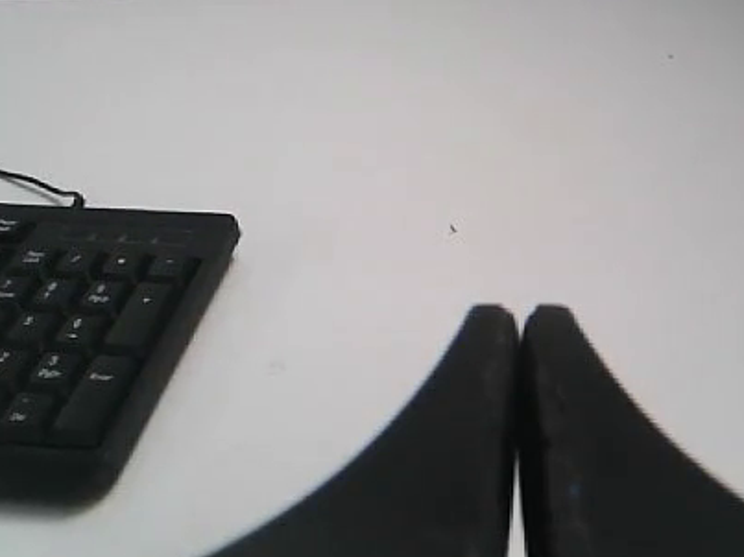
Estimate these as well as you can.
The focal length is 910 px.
[request] What is the forward (approach-axis) distance from the jaw tips to the keyboard located at [60, 312]? [cm] Round it.
[reply] 20cm
[request] My fingers vs the keyboard located at [60, 312]: how far apart, left to right? [cm] Round it.
[reply] Left by 16cm
